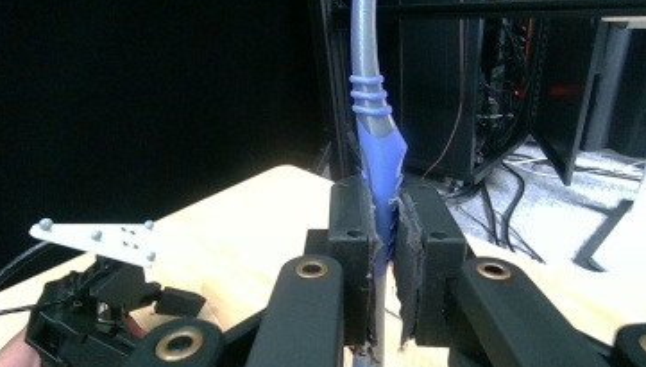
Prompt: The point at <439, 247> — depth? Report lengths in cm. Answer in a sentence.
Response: From the lens, the point at <439, 247> is about 7.4 cm away.

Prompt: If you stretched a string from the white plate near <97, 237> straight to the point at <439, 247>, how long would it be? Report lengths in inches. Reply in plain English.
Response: Straight-line distance, the white plate near <97, 237> to the point at <439, 247>: 9.4 in.

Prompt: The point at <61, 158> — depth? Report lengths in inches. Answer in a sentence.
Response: From where the picture was taken, the point at <61, 158> is about 31.1 in away.

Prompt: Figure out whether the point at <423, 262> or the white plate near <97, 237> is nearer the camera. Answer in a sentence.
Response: Between the white plate near <97, 237> and the point at <423, 262>, the lens is nearest to the point at <423, 262>.

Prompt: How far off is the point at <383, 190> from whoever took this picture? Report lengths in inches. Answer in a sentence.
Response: The range from the camera to the point at <383, 190> is 3.8 in.

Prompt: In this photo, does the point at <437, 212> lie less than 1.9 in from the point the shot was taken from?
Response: No

